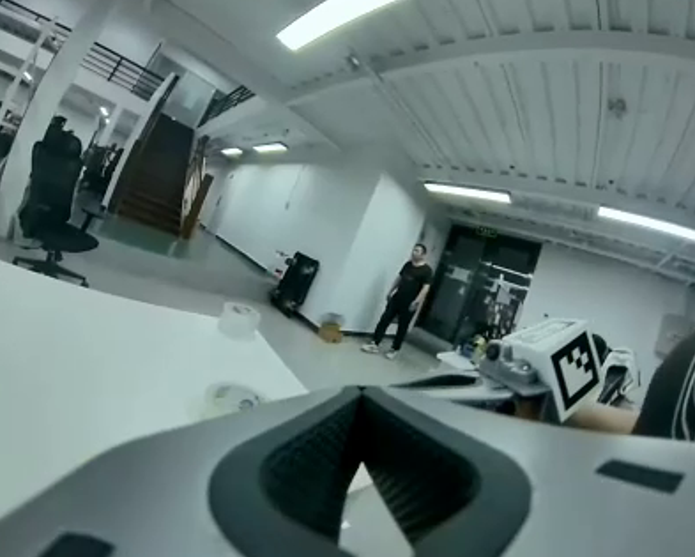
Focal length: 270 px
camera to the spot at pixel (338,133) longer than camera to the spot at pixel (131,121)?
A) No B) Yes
A
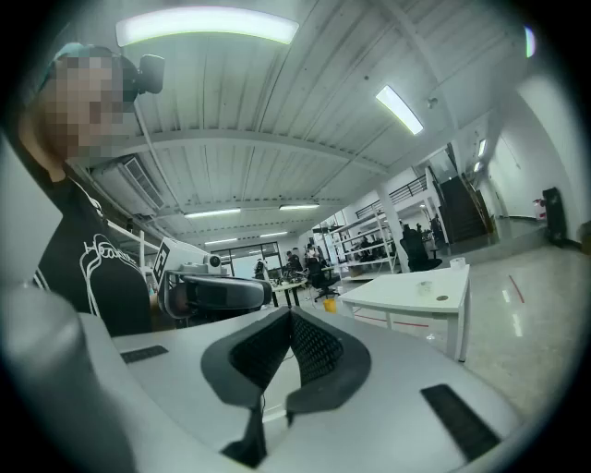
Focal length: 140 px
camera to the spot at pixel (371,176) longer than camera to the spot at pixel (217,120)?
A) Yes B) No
A
